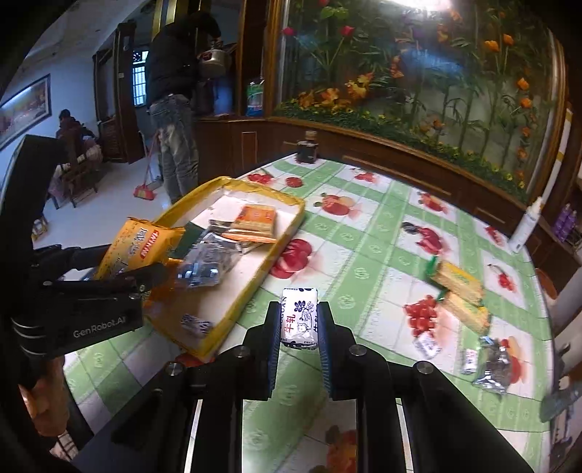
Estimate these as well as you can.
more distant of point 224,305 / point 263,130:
point 263,130
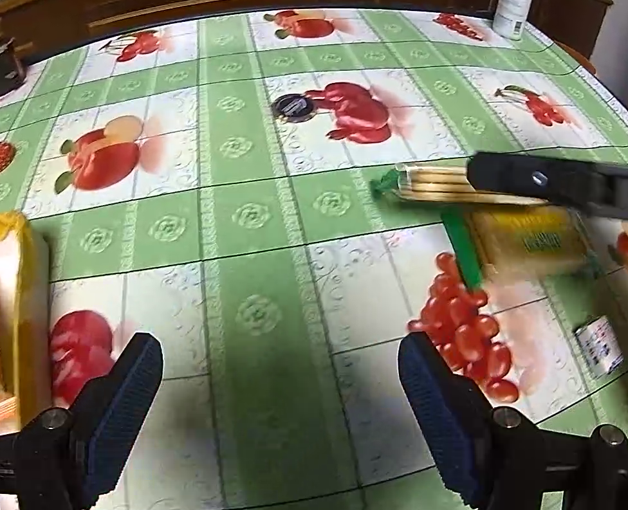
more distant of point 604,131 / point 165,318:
point 604,131
